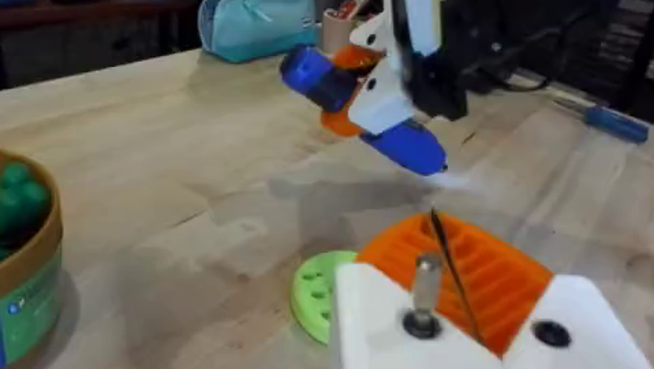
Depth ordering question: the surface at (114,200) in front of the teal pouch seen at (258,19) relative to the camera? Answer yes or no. yes
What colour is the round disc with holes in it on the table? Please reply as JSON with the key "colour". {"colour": "light green"}
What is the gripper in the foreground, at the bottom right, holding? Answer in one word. Nothing
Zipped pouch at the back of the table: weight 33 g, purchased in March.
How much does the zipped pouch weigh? The zipped pouch weighs 33 g.
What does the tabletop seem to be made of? Pale wood
